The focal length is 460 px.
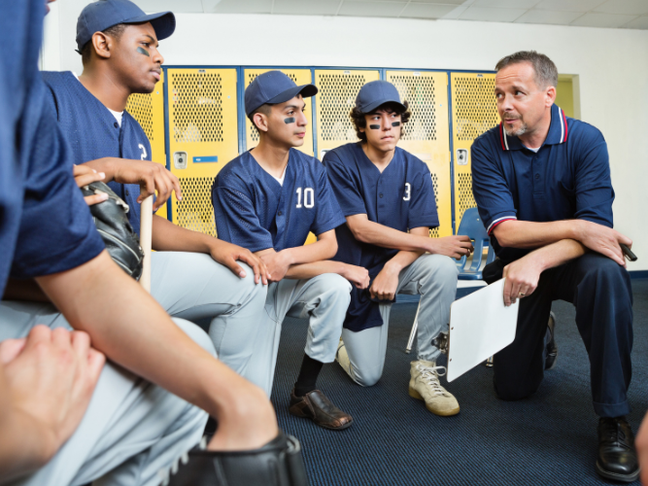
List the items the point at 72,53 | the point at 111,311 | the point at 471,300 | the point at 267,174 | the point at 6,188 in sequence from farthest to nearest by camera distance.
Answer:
the point at 72,53
the point at 267,174
the point at 471,300
the point at 111,311
the point at 6,188

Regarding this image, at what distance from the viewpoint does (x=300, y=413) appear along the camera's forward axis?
1.70 meters

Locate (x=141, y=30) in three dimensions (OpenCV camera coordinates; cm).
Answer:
(-65, -75, 162)

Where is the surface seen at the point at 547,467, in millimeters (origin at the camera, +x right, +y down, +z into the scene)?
(615, 617, 1287)

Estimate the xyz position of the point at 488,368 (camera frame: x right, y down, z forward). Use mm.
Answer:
(772, 592, 2196)

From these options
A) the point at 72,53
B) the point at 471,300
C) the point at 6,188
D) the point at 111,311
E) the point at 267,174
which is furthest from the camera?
the point at 72,53

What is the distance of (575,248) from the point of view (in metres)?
1.53

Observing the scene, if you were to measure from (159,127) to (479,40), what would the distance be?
10.6 feet

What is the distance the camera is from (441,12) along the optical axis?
4409mm

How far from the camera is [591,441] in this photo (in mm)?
1430

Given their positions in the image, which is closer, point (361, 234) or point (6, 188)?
point (6, 188)

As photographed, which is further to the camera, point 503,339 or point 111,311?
point 503,339

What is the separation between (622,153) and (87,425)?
578cm

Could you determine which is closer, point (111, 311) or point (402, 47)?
point (111, 311)

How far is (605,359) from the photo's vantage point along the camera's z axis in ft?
4.39

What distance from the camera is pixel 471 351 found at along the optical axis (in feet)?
4.82

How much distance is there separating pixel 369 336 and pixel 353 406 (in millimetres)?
352

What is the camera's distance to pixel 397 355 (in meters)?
2.53

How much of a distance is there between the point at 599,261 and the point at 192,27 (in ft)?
12.8

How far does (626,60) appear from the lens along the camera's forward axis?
5.01 m

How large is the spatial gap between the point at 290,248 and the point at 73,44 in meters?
3.33

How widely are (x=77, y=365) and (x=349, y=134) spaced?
397 cm

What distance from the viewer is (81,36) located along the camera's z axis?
158cm
